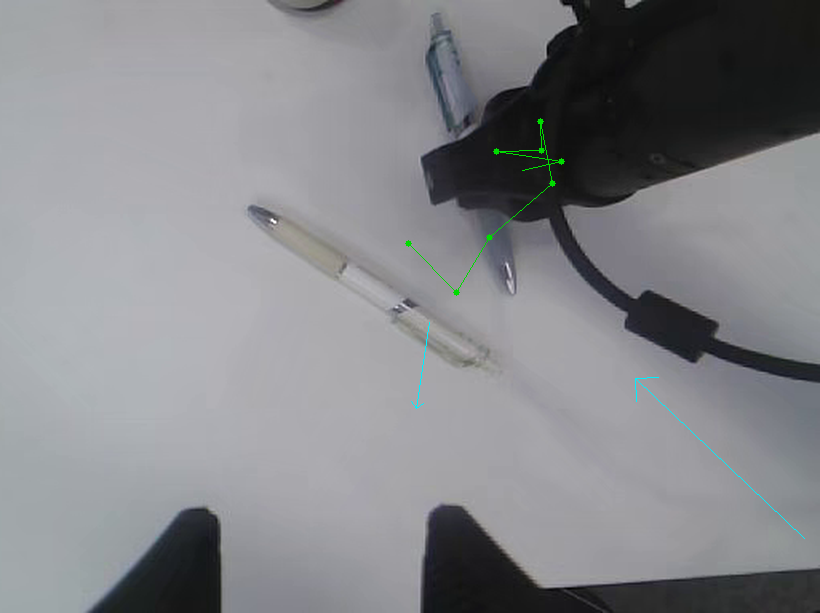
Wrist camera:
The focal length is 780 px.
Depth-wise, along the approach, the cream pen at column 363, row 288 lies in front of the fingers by 27 cm.
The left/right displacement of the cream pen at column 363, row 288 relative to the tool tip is 2 cm to the right.
